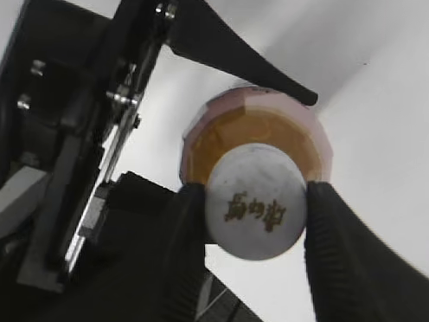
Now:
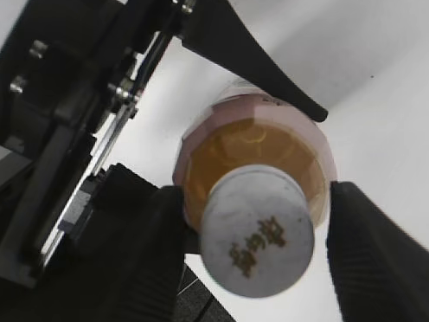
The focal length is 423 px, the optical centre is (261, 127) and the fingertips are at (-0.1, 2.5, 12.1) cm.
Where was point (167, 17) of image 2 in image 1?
[152, 26]
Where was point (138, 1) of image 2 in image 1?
[124, 14]
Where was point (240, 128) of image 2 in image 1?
[233, 117]
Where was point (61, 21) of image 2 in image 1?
[56, 40]
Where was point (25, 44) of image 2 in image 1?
[26, 65]
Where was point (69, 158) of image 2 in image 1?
[80, 166]
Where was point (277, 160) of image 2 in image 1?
[269, 139]
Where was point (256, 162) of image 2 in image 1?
[250, 142]
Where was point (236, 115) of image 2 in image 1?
[228, 106]
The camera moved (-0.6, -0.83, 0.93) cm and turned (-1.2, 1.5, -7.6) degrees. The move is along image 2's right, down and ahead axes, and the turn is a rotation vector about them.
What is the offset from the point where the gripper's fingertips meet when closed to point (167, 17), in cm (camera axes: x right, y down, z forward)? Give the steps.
Same point in image 1: (152, 26)
Lens distortion: small
Corrected for the turn = (152, 26) rotated by (1.2, -1.5, 7.6) degrees = (155, 1)
Disparity in y = 1 - 17 = -16 px
Pixels from centre = 1 - 127 = -126 px
Depth = (focal length * move down - pixels from centre * move ahead) / disparity = (423 * (-0.83) - (-126) * 0.93) / (-16) = (-351.09 - (-117.18)) / (-16) = -233.91 / (-16) = 14.6 cm
Right of the camera = (x - centre x) * depth / focal length = (167 - 261) * 14.6 / 423 = -3.2 cm
Down from the camera = (y - centre y) * depth / focal length = (17 - 127) * 14.6 / 423 = -3.8 cm
From the fingertips = (right, down, depth) - fingertips = (-3.2, -3.8, 14.6) - (-0.1, 2.5, 12.1) = (-3.1, -6.3, 2.5) cm
Between the fingers? no
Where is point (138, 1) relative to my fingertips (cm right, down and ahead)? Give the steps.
Same point in image 1: (124, 14)
Lens distortion: small
Corrected for the turn = (124, 14) rotated by (1.2, -1.5, 7.6) degrees = (128, -15)
Disparity in y = -15 - 1 = -16 px
Pixels from centre = -15 - 127 = -142 px
Depth = (focal length * move down - pixels from centre * move ahead) / disparity = (423 * (-0.83) - (-142) * 0.93) / (-16) = (-351.09 - (-132.06)) / (-16) = -219.03 / (-16) = 13.7 cm
Right of the camera = (x - centre x) * depth / focal length = (138 - 261) * 13.7 / 423 = -4.0 cm
Down from the camera = (y - centre y) * depth / focal length = (1 - 127) * 13.7 / 423 = -4.1 cm
From the fingertips = (right, down, depth) - fingertips = (-4.0, -4.1, 13.7) - (-0.1, 2.5, 12.1) = (-3.9, -6.6, 1.6) cm
Between the fingers? no
